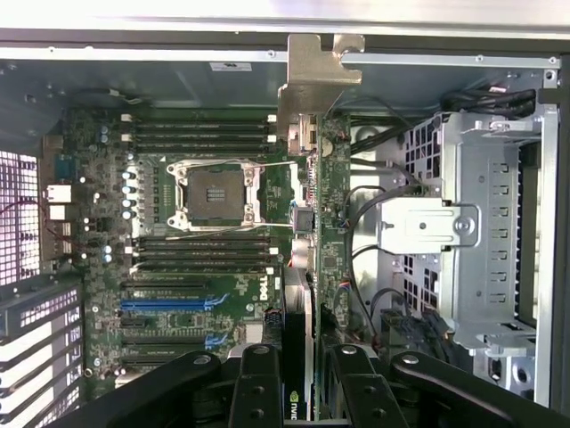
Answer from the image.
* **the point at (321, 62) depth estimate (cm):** 11.9
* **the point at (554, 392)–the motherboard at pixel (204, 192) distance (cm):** 33.4
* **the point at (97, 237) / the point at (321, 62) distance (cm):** 33.6
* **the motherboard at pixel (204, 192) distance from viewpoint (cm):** 37.0
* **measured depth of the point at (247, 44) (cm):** 22.1
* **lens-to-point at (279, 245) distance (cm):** 37.3
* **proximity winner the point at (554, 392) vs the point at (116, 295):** point at (554, 392)
